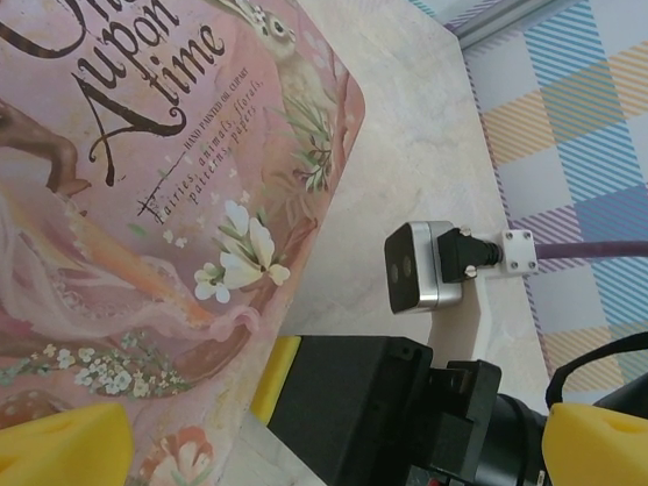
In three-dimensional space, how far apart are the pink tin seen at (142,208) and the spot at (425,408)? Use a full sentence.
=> distance from the pink tin seen at (142,208) to the spot at (425,408) is roughly 12.6 centimeters
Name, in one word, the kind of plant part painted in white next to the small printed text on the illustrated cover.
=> Flowers
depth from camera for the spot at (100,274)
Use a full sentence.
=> Along the camera's viewing axis, the spot at (100,274) is 11.2 centimeters out.
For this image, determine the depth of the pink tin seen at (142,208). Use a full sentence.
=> The estimated depth of the pink tin seen at (142,208) from the camera is 12.5 centimeters.
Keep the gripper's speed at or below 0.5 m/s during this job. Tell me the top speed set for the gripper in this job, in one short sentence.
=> The top speed is 0.5 m/s.
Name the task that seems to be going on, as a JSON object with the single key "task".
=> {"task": "handling a flat, illustrated item with a gripper"}
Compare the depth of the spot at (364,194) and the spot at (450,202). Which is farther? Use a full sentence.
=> Depth comparison of the spot at (364,194) and the spot at (450,202): the farther is the spot at (450,202).
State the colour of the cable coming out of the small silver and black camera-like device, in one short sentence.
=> The cable is purple.
